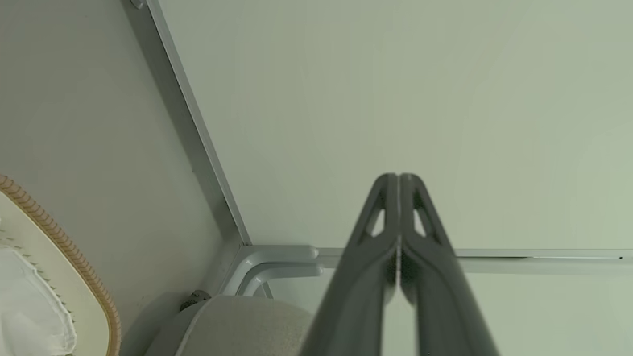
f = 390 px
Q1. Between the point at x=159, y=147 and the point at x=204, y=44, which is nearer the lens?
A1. The point at x=204, y=44.

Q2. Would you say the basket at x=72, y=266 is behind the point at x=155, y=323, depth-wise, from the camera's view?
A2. No.

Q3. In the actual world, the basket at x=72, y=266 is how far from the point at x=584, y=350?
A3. 111.2 centimeters.

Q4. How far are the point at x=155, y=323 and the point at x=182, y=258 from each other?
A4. 14.3 centimeters.

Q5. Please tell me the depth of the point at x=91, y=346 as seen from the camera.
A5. 49.7 centimeters.

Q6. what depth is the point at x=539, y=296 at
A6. 82.9 centimeters.

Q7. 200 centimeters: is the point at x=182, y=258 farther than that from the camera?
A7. No.

